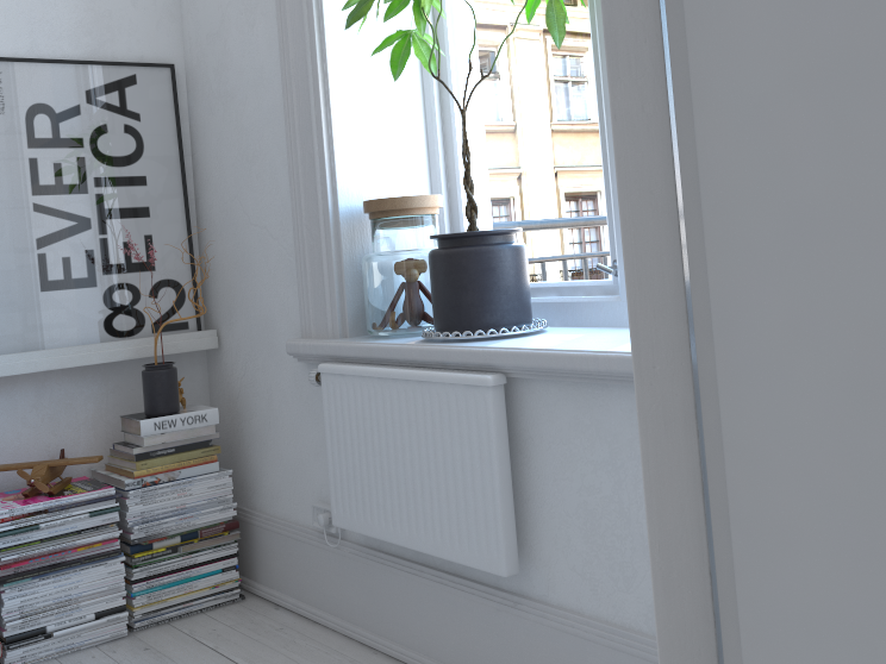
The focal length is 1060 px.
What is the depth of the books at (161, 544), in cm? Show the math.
Edge pixels: (122, 549), (200, 537)
Real span ≈ 22.0 cm
Apparent span = sqrt((200 - 122)^2 + (549 - 537)^2) = 79 px
Depth = focal length * real span / apparent span = 1060 * 22.0 / 79 = 295.2 cm
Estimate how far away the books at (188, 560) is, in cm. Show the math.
Edge pixels: (126, 575), (238, 549)
Real span ≈ 32.6 cm
Apparent span = sqrt((238 - 126)^2 + (575 - 549)^2) = 115 px
Depth = focal length * real span / apparent span = 1060 * 32.6 / 115 = 300.5 cm
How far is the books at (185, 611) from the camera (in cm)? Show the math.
Edge pixels: (128, 620), (242, 597)
Real span ≈ 33.1 cm
Apparent span = sqrt((242 - 128)^2 + (620 - 597)^2) = 116 px
Depth = focal length * real span / apparent span = 1060 * 33.1 / 116 = 302.5 cm
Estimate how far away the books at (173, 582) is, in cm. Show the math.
Edge pixels: (128, 592), (228, 571)
Real span ≈ 28.8 cm
Apparent span = sqrt((228 - 128)^2 + (592 - 571)^2) = 102 px
Depth = focal length * real span / apparent span = 1060 * 28.8 / 102 = 299.3 cm
